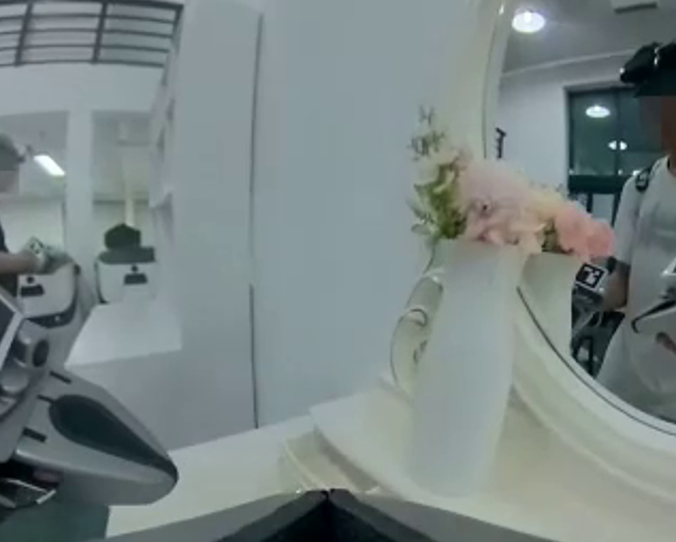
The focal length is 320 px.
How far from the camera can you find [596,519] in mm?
195

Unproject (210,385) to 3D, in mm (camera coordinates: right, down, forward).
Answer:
(-436, 376, 994)

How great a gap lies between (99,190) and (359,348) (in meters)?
3.090

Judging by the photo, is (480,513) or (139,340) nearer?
(480,513)

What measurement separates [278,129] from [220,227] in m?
0.340

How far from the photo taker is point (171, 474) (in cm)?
16.7

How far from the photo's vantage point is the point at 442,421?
0.876 feet

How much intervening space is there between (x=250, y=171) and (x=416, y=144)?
0.845 meters

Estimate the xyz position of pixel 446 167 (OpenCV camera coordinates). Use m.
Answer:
(0.085, -0.083, 0.250)

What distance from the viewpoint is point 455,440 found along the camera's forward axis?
25.5cm

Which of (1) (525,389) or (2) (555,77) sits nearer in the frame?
(1) (525,389)

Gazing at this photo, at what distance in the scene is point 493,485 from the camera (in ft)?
0.853

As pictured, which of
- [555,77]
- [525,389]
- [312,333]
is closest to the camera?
[525,389]

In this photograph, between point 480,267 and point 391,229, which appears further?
point 391,229

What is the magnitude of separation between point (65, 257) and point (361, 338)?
8.061 ft

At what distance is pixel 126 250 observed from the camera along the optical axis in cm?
222.3

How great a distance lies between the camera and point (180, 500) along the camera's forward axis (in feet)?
1.054

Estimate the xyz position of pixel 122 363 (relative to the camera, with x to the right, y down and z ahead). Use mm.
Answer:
(-659, 261, 840)

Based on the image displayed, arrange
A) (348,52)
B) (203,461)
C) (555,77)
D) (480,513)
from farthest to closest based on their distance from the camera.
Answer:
(555,77) → (348,52) → (203,461) → (480,513)

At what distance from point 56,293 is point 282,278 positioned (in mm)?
1993

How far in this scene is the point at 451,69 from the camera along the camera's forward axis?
14.19 inches

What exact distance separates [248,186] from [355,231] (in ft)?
1.843

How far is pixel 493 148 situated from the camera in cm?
35.8
